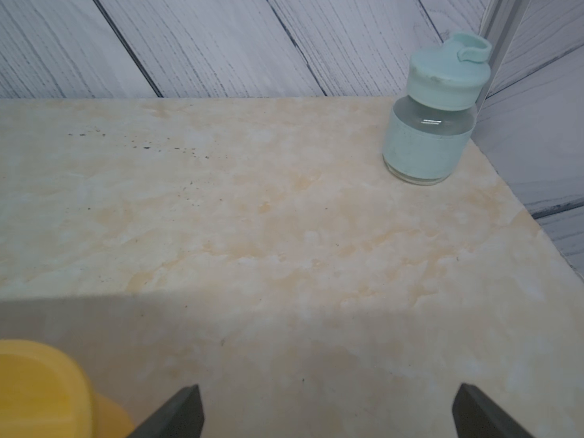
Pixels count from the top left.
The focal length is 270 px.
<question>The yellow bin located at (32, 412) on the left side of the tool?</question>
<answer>yes</answer>
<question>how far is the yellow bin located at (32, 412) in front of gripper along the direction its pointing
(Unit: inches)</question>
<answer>0.6 inches</answer>
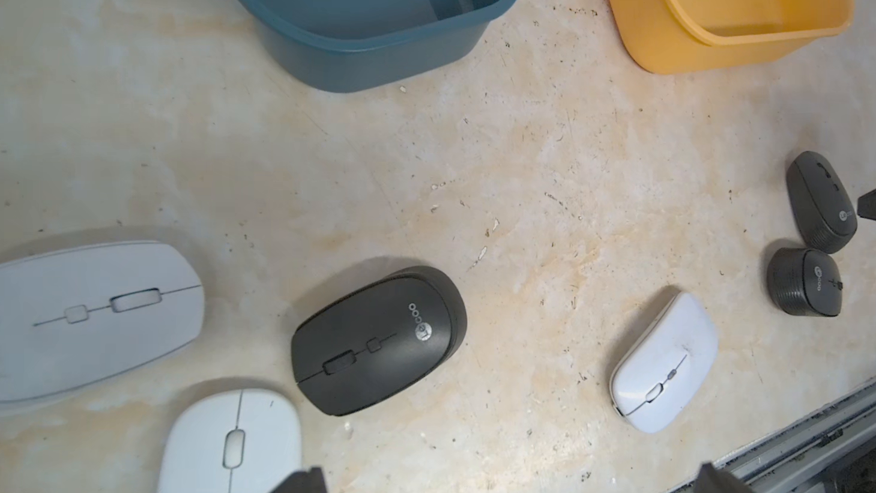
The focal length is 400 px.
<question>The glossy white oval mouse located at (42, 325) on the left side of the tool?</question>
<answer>yes</answer>
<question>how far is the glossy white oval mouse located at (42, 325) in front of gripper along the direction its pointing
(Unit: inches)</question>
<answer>2.8 inches</answer>
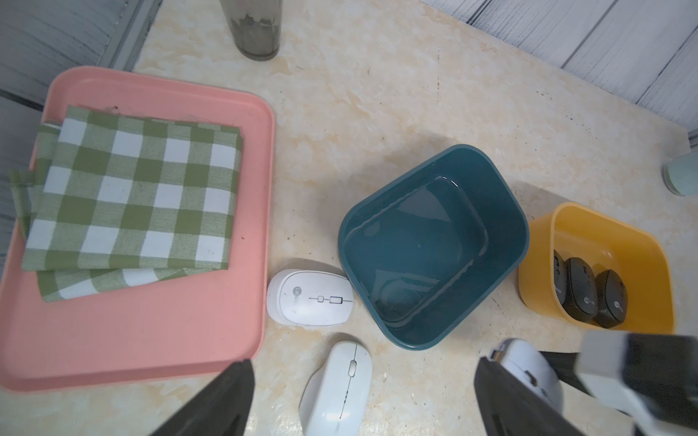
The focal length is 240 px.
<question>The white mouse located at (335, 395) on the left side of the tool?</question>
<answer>yes</answer>
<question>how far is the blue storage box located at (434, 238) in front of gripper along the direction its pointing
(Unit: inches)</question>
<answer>9.6 inches</answer>
